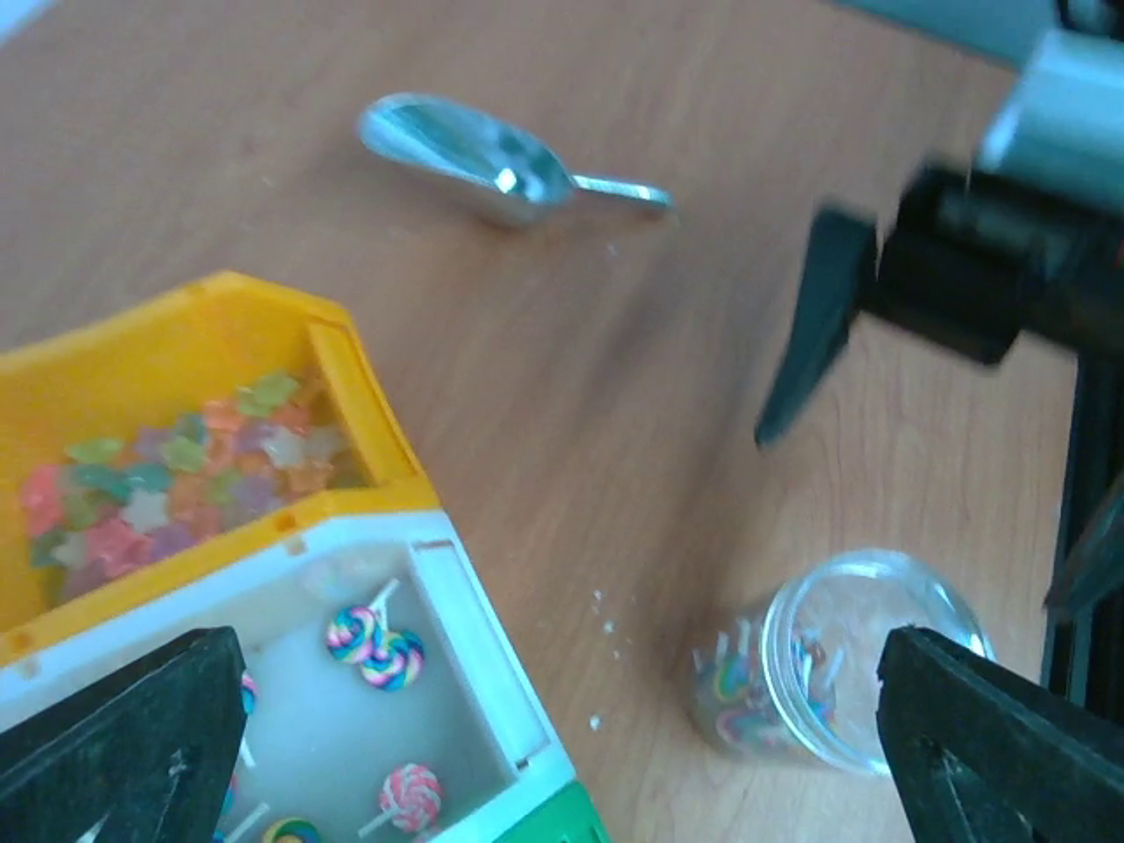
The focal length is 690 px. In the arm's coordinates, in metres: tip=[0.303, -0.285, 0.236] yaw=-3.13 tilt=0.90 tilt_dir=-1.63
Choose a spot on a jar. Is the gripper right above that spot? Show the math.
Jar: at (782, 668)
Spot straight below the gripper: (520, 732)
Error right in the picture ≈ 0.076 m
Error up in the picture ≈ 0.015 m
Picture right, in the arm's axes = (cos(yaw), sin(yaw)) = (cos(-3.13), sin(-3.13)) = (-1.000, -0.012)
Picture up, in the arm's axes = (-sin(yaw), cos(yaw)) = (0.012, -1.000)
Move = error right × picture right + error up × picture up = 0.076 × (-1.000, -0.012) + 0.015 × (0.012, -1.000) = (-0.076, -0.016) m
Target = tip + move = (0.303, -0.285) + (-0.076, -0.016) = (0.227, -0.301) m
Length of the move = √((-0.076)² + (-0.016)²) = 0.078 m
Lined up (within 0.02 m)? 0.078 ≥ 0.02, so no
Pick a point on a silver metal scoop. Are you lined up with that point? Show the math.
Silver metal scoop: at (510, 176)
Spot straight below the gripper: (520, 732)
Error right in the picture ≈ -0.012 m
Error up in the picture ≈ 0.295 m
Picture right, in the arm's axes = (cos(yaw), sin(yaw)) = (cos(-3.13), sin(-3.13)) = (-1.000, -0.012)
Picture up, in the arm's axes = (-sin(yaw), cos(yaw)) = (0.012, -1.000)
Move = error right × picture right + error up × picture up = -0.012 × (-1.000, -0.012) + 0.295 × (0.012, -1.000) = (0.016, -0.295) m
Target = tip + move = (0.303, -0.285) + (0.016, -0.295) = (0.319, -0.580) m
Length of the move = √(0.016² + (-0.295)²) = 0.295 m
Lined up (within 0.02 m)? 0.295 ≥ 0.02, so no
